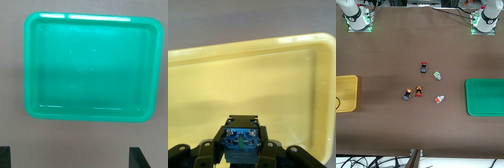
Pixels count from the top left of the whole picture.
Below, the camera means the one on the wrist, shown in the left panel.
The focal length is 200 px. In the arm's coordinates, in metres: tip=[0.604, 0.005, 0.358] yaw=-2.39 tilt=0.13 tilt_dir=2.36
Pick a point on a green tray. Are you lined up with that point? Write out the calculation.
Green tray: pixel (92, 68)
Spot straight below the gripper: (78, 69)
Offset right in the image ≈ 0.036 m
Offset up in the image ≈ 0.001 m
Image right, in the arm's axes = (cos(yaw), sin(yaw)) = (cos(-2.39), sin(-2.39)) = (-0.731, -0.683)
Image up, in the arm's axes = (-sin(yaw), cos(yaw)) = (0.683, -0.731)
Move = offset right · image right + offset up · image up = 0.036 · (-0.731, -0.683) + 0.001 · (0.683, -0.731) = (-0.026, -0.025) m
New position = tip + move = (0.604, 0.005) + (-0.026, -0.025) = (0.578, -0.020) m
Distance to move = √((-0.026)² + (-0.025)²) = 0.036 m
Lined up (within 0.02 m)? 0.036 ≥ 0.02, so no
